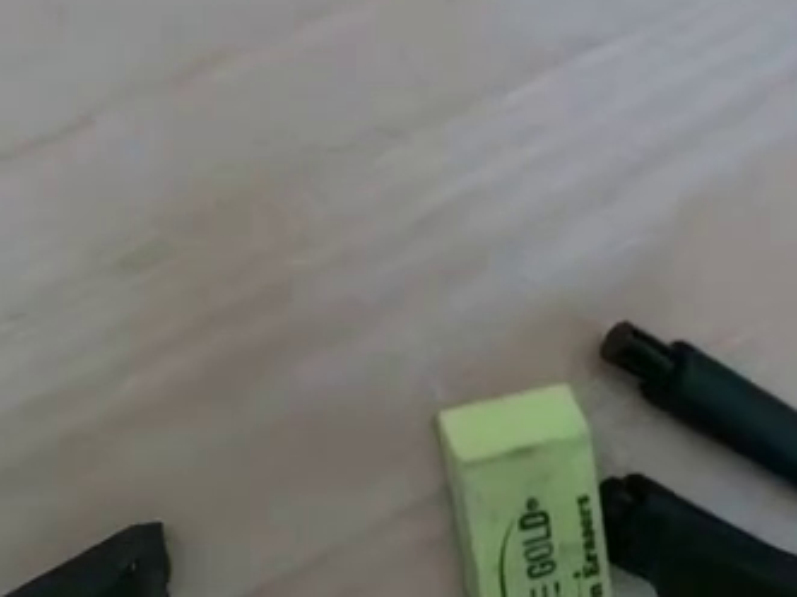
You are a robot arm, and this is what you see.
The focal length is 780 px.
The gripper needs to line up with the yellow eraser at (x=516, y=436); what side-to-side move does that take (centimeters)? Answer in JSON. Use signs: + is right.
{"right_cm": 1.5}
